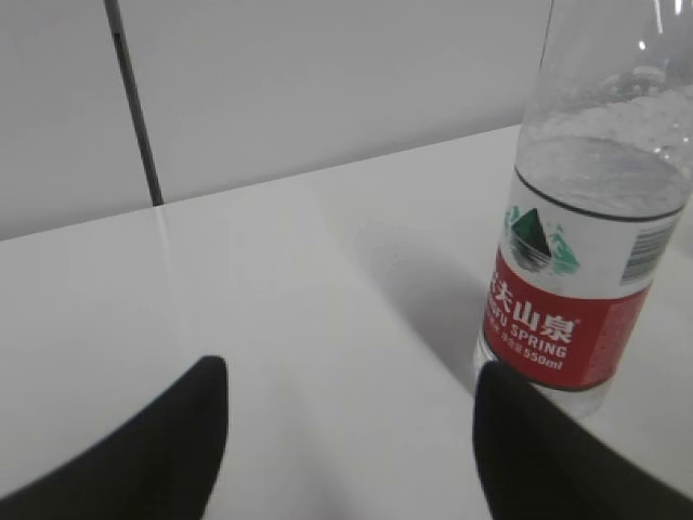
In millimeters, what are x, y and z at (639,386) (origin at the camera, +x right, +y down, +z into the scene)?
(170, 83, 315)

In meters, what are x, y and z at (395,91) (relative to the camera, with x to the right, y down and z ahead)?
(0.047, -0.157, 0.546)

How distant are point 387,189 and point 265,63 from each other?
152mm

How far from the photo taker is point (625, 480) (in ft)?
0.247

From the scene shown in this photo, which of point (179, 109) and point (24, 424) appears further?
point (179, 109)

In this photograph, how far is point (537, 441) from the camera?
0.286 feet

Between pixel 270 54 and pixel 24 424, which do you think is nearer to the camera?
pixel 24 424

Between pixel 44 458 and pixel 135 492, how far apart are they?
0.230 meters

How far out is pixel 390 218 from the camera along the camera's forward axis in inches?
17.48

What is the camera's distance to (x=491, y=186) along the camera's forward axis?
1.680 feet

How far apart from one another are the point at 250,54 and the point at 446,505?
36.9 cm

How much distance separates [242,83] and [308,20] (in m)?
0.079

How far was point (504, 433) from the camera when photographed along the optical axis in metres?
0.101

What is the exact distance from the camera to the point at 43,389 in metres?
0.288

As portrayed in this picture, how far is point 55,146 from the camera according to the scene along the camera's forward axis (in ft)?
1.324

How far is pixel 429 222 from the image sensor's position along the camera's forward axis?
0.444 m

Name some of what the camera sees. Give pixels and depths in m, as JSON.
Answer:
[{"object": "bottle", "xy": [585, 271], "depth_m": 0.212}]

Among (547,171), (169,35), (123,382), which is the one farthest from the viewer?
(169,35)
